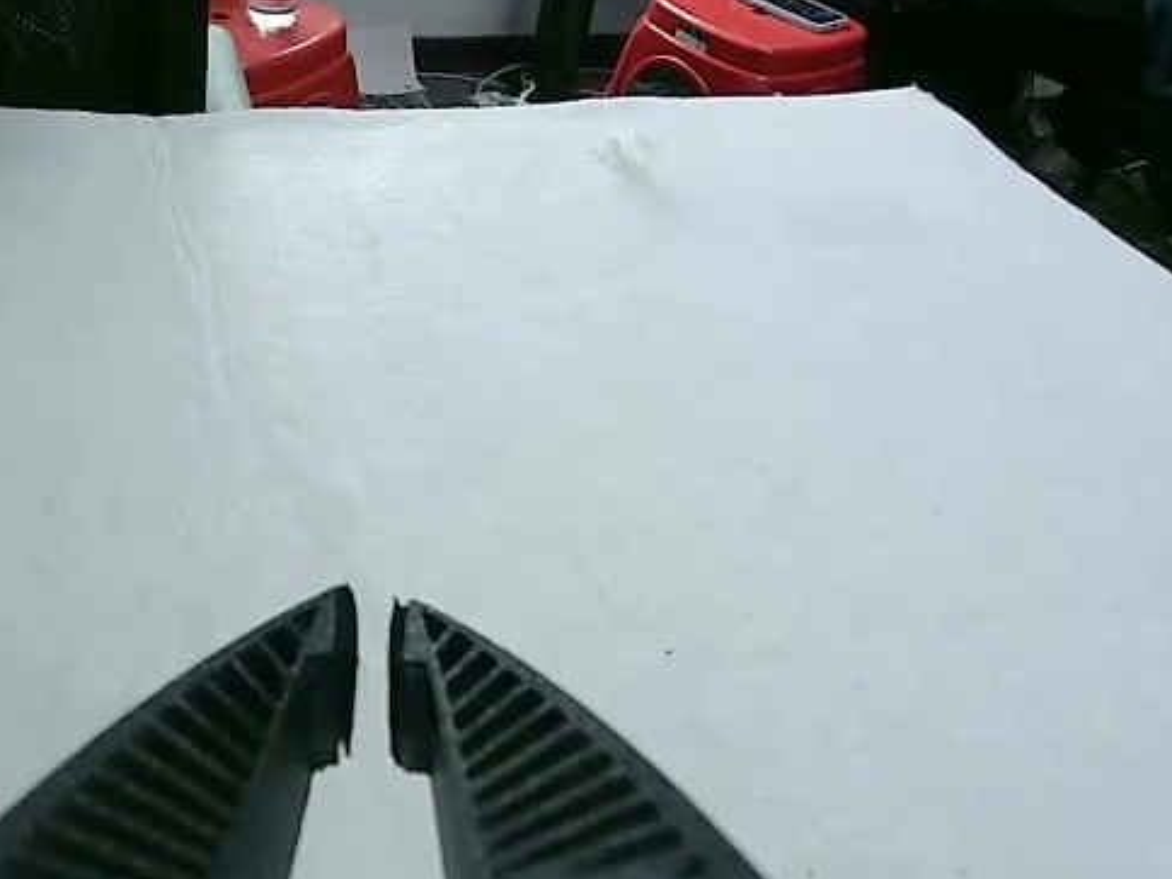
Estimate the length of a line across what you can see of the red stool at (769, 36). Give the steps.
Physical span ≈ 28.8 cm
Endpoints: (630, 36), (865, 36)
Span in pixels = 865 − 630 = 235 px
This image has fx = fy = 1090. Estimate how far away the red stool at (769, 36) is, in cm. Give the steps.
Distance = focal length × physical span / span in pixels = 1090 × 28.8 / 235 = 133.6 cm
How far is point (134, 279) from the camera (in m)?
0.35
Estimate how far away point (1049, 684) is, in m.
0.26
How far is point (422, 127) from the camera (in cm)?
44.7
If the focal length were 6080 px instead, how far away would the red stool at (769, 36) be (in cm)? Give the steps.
Distance = focal length × physical span / span in pixels = 6080 × 28.8 / 235 = 745.1 cm
